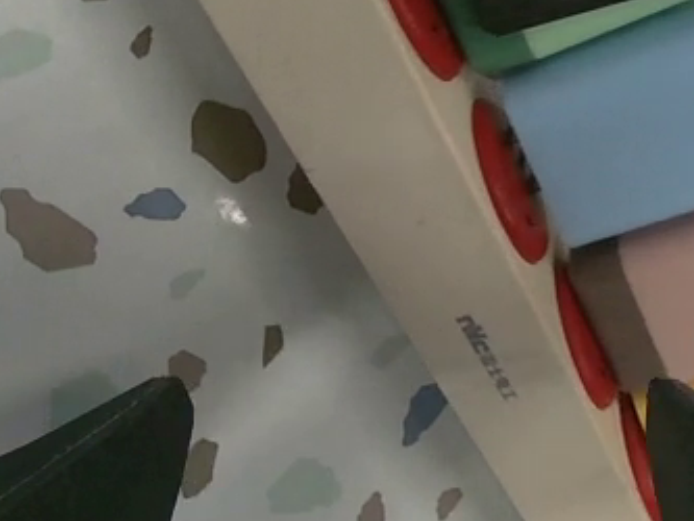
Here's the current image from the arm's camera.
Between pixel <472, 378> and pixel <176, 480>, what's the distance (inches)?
2.5
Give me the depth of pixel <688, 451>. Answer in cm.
11.6
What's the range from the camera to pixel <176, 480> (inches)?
5.8
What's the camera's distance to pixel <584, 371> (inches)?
6.7
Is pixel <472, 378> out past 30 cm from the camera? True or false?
False
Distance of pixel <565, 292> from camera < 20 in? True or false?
True
